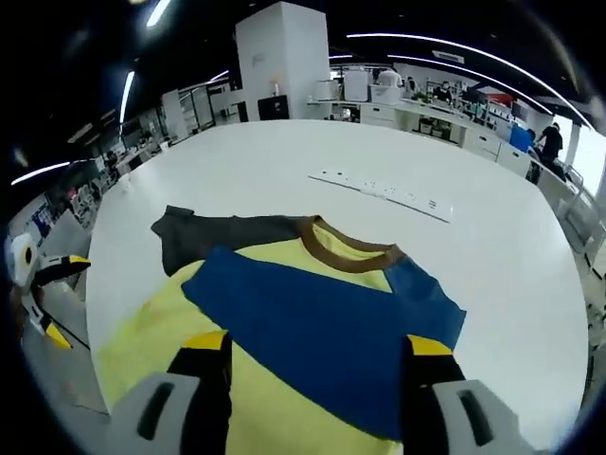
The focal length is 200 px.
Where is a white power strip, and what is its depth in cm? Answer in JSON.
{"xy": [415, 201], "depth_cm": 32.2}
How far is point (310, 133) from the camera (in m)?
0.710
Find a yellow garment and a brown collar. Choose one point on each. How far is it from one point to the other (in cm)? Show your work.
Yellow garment: pixel (158, 331), depth ≈ 17.2 cm
Brown collar: pixel (392, 255), depth ≈ 23.3 cm
Gap in the image plane ≈ 30.0 cm
Depth gap = 23.3 - 17.2 = 6.1 cm
Straight-line distance = √(gap in the image plane² + depth gap²) = √(30.0² + 6.1²) = 30.6 cm
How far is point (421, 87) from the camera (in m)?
3.707
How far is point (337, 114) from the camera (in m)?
2.652
